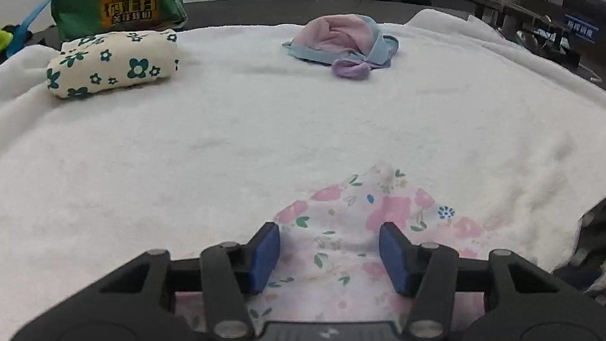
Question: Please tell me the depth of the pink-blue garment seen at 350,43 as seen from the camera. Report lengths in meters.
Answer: Looking through the camera, the pink-blue garment seen at 350,43 is about 0.455 meters away.

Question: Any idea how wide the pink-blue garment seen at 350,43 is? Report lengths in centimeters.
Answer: The physical width of the pink-blue garment seen at 350,43 comes out to 13.4 centimeters.

